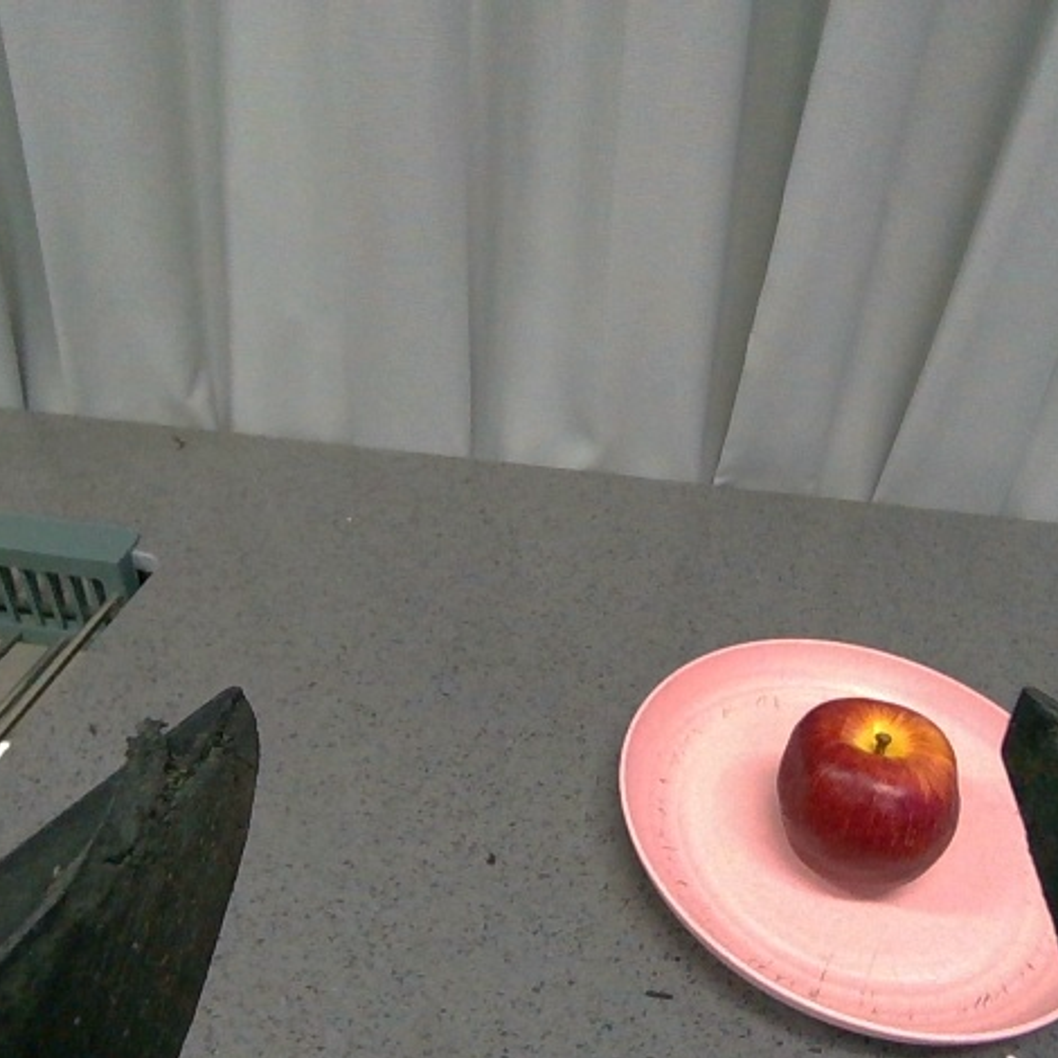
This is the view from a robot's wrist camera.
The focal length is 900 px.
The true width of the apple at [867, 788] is 7.2 centimeters.
